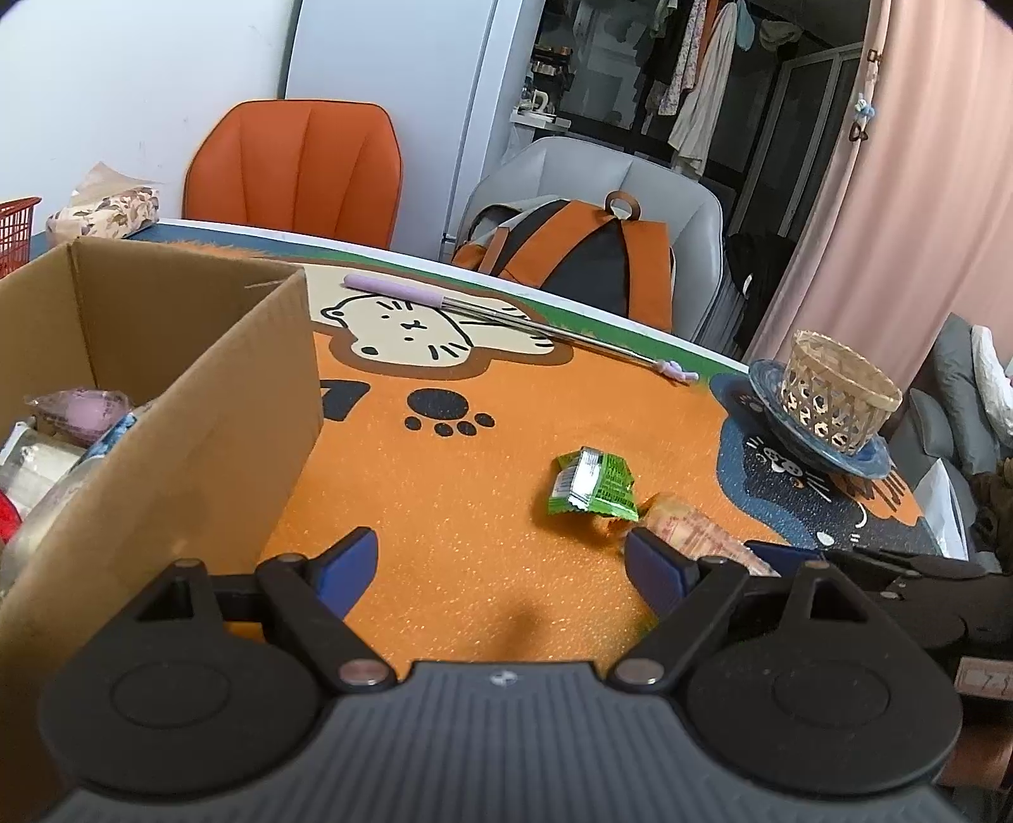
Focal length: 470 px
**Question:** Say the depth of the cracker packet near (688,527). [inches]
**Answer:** Its depth is about 8.3 inches.

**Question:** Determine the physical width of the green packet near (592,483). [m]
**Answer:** I'd estimate 0.038 metres.

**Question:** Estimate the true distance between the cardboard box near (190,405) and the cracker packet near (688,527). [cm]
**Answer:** The distance is about 20.7 centimetres.

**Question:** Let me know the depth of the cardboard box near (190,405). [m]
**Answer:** It's 0.099 metres away.

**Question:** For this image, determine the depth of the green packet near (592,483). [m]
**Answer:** About 0.218 metres from the camera.

